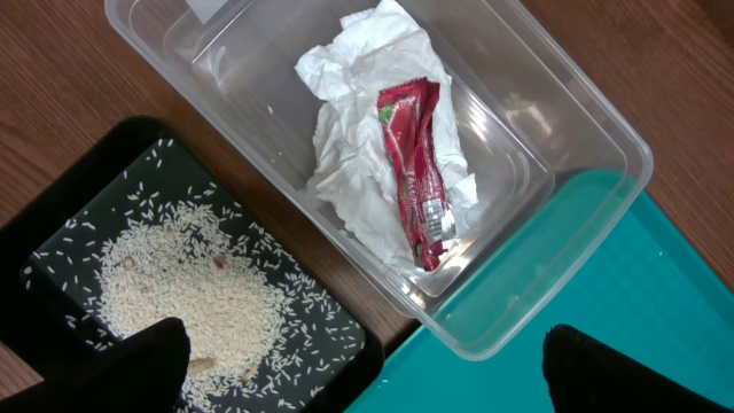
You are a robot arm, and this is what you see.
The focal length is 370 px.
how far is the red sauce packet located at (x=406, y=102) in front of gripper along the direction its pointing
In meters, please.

0.21 meters.

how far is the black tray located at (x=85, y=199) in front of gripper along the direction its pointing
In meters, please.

0.20 meters.

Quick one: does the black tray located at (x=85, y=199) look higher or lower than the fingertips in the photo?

Higher.

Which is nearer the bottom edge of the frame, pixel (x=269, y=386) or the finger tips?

Pixel (x=269, y=386).

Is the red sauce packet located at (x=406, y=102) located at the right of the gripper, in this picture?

Yes.

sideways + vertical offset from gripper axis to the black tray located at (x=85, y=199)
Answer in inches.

9 inches left and 2 inches down.

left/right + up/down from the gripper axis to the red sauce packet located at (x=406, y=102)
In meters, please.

0.03 meters right and 0.02 meters up.

